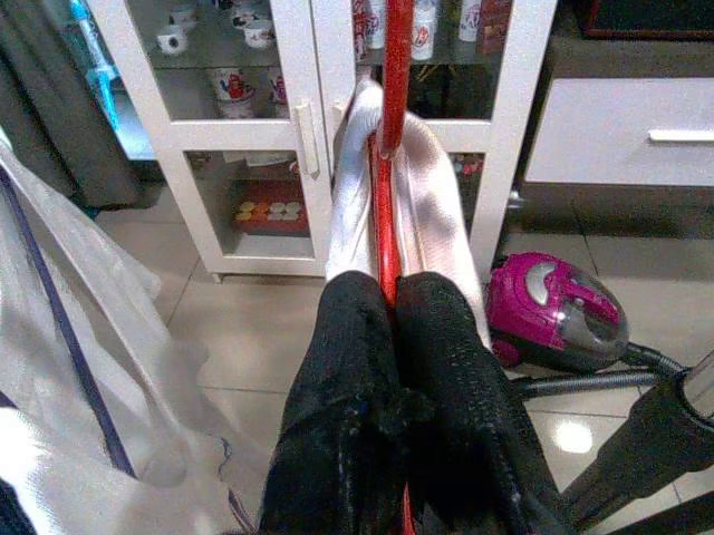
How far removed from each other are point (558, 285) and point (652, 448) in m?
0.498

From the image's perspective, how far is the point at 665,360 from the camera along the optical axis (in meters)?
0.941

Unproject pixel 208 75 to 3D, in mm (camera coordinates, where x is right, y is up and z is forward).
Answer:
(-274, 344, 827)

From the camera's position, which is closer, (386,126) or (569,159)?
(386,126)

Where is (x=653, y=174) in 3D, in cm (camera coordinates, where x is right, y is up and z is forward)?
(53.2, 15.8, 81.0)

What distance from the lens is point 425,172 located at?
0.405 ft

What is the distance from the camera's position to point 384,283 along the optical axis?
0.111 meters

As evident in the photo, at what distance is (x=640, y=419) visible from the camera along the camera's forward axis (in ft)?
1.438

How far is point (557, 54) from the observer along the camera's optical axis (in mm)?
689

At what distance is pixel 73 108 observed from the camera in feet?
3.679

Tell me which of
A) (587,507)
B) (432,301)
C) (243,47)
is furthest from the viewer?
(243,47)

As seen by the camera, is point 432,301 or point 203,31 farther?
point 203,31

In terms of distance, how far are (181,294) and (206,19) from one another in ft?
2.162

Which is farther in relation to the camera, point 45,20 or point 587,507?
point 45,20

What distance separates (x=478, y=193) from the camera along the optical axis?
87.4 cm

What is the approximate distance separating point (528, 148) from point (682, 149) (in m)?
0.253

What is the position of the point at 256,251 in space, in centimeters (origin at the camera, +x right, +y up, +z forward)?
(-25.0, 2.7, 111.8)

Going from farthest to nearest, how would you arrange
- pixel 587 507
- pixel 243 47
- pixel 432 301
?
pixel 243 47 → pixel 587 507 → pixel 432 301

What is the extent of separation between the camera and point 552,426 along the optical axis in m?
0.904

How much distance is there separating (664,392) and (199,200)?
2.867 feet

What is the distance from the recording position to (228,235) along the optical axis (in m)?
1.103

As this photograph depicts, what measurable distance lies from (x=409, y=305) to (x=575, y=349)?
906 millimetres

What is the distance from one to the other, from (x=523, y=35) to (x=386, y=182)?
0.692 m
